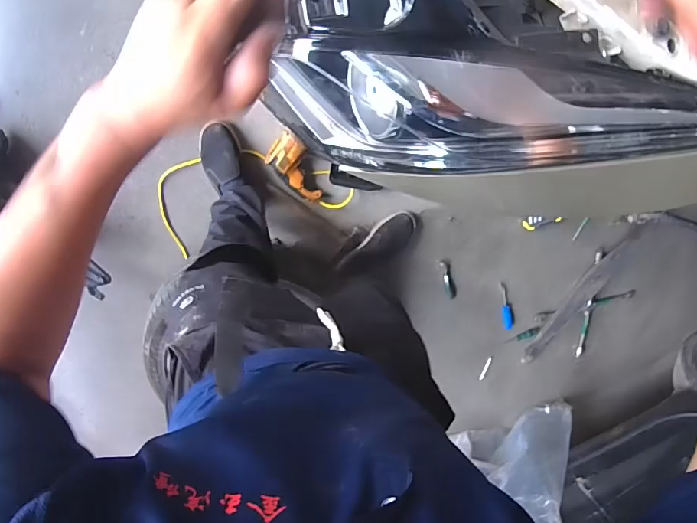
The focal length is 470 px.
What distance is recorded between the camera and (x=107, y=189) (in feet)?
0.881

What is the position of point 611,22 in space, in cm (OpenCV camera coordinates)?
(24.4, -22.5, 34.7)

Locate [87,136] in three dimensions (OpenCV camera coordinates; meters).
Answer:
(-0.161, -0.073, 0.248)

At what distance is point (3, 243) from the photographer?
0.241 m

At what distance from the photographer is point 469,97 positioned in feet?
1.609

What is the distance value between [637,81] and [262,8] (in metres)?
0.332

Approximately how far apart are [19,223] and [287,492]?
0.753 feet

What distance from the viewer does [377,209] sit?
4.583ft

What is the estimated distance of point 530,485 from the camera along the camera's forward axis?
1.471 m

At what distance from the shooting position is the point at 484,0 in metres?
0.341

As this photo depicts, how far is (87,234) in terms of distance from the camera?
0.919ft

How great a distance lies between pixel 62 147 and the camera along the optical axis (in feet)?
0.826

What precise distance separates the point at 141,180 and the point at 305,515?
1.167 metres

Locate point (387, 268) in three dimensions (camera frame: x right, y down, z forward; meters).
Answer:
(0.116, 0.020, 1.385)

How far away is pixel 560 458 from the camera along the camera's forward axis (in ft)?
5.246
